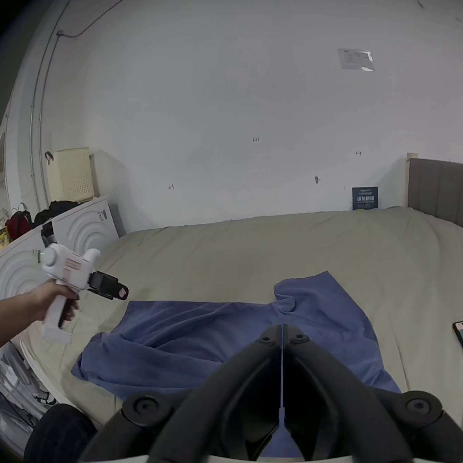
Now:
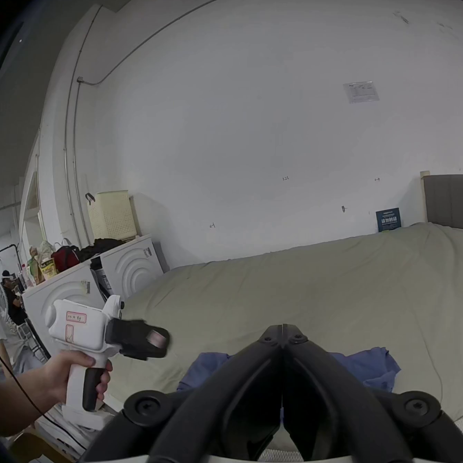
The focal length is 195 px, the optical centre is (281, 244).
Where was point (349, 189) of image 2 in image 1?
[326, 159]
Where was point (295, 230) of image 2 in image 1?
[260, 198]
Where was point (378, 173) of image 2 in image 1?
[361, 147]
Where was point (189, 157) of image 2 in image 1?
[154, 111]
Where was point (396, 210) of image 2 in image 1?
[375, 189]
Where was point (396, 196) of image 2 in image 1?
[376, 174]
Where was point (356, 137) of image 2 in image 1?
[342, 104]
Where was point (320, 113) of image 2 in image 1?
[305, 74]
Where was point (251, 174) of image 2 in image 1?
[218, 132]
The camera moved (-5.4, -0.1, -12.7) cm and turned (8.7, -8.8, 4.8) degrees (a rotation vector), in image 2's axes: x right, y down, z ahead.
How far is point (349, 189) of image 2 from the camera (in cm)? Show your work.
In image 1: (326, 159)
Lens distortion: too large to triangulate
Depth: about 122.8 cm
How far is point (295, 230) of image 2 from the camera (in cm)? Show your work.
In image 1: (260, 198)
Lens distortion: small
Without the rotation = (260, 198) rotated by (-8.7, 8.8, -4.8) degrees = (288, 229)
Parallax in x = 288 - 295 = -7 px, too small to triangulate
Depth: about 136.2 cm
